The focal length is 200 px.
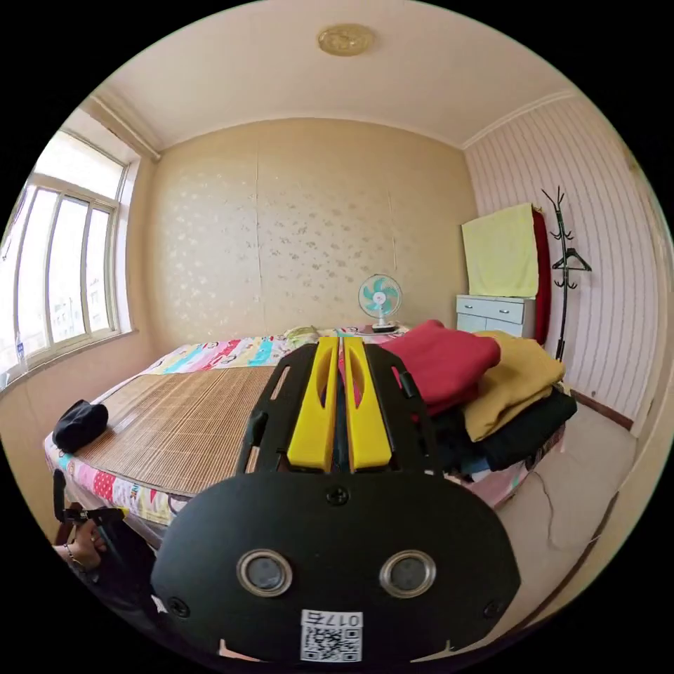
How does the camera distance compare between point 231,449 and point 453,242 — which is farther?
point 453,242

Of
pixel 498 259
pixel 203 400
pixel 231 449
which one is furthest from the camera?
pixel 498 259

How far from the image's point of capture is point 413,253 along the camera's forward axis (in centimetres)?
202.6

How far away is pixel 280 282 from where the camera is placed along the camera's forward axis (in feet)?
6.40

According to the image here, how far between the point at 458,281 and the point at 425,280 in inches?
20.03

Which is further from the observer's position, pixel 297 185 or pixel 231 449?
pixel 297 185

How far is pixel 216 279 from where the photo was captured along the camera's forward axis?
1.83 metres

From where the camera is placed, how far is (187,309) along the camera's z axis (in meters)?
1.85

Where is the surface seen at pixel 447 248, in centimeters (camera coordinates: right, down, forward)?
(136.2, -116.6, 204.3)

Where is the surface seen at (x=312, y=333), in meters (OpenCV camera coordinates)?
(-0.238, -0.092, 1.795)

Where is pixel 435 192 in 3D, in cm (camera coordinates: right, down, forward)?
(121.9, -187.7, 182.5)

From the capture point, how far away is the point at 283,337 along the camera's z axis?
194.4 centimetres

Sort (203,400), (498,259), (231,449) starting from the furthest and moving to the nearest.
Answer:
1. (498,259)
2. (203,400)
3. (231,449)

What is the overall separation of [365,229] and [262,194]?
1198 millimetres

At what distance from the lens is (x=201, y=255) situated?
5.691 feet

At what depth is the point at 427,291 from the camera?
84.72 inches

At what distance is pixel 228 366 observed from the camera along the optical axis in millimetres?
1225

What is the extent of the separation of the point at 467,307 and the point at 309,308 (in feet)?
6.10

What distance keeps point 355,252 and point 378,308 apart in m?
0.69

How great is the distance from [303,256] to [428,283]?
1.47 meters

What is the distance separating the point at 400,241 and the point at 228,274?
1936 mm

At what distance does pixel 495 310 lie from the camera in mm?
1636

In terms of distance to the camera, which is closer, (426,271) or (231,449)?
(231,449)
